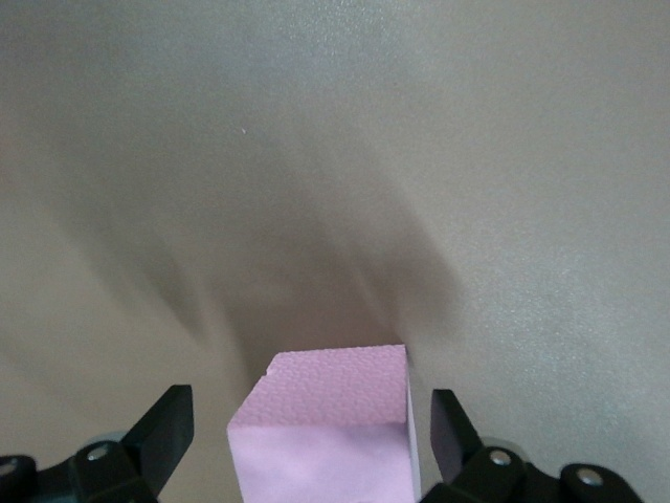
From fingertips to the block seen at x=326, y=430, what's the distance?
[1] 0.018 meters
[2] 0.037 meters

2

